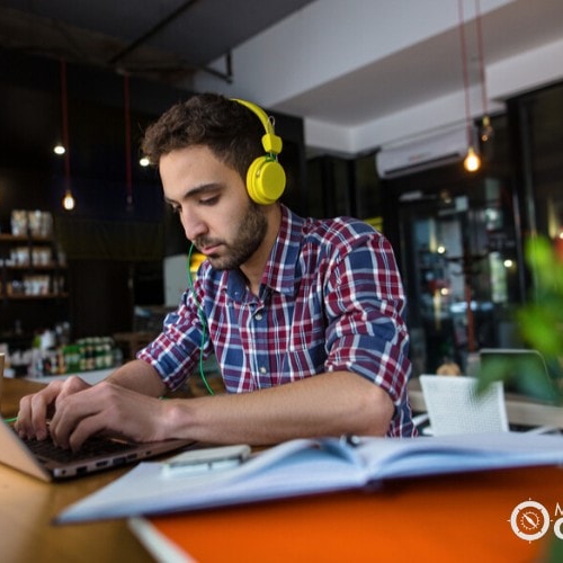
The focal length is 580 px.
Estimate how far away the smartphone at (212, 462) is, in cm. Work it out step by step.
Opposite edges: (163, 465), (250, 455)
True size across the line of sight ≈ 8.9 cm
Size in the image = sqrt((250 - 163)^2 + (465 - 455)^2) = 88 px
Distance from the camera = focal length * true size / size in the image = 580 * 8.9 / 88 = 58.7 cm
